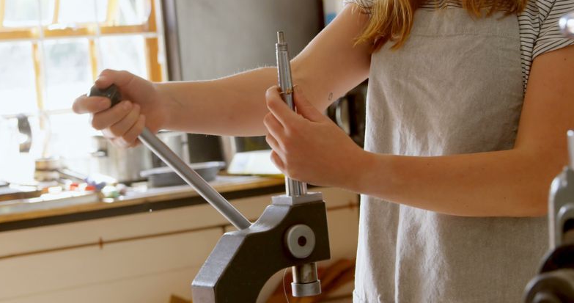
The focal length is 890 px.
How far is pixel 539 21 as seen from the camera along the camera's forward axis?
1.26m

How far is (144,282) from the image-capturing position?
3121 mm

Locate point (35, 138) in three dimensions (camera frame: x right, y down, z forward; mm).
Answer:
(-1045, -55, 3677)

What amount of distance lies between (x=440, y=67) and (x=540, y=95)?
0.21 metres

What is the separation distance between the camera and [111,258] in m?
3.06

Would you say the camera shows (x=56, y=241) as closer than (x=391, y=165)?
No

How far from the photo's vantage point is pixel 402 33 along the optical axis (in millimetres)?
1405

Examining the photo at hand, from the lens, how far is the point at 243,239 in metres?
0.97

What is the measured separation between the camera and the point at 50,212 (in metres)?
2.92

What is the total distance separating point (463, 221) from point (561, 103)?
0.26 meters

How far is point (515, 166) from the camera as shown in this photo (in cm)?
117

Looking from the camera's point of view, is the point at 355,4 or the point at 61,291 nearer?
the point at 355,4

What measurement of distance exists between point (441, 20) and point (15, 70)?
2.70 meters

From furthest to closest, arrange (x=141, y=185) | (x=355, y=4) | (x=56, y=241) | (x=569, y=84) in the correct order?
(x=141, y=185) → (x=56, y=241) → (x=355, y=4) → (x=569, y=84)

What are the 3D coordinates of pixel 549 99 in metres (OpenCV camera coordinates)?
(0.34, -0.07, 1.17)

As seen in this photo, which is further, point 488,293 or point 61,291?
point 61,291

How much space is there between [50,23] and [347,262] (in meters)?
1.61

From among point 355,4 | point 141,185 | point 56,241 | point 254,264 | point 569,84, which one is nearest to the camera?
point 254,264

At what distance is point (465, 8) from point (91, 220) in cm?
196

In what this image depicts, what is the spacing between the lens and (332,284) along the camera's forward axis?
3491 mm

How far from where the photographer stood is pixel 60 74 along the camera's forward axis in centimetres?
379

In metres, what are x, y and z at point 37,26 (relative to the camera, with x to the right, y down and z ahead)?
(-1.05, -0.53, 3.73)

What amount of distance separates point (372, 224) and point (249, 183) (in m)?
1.93
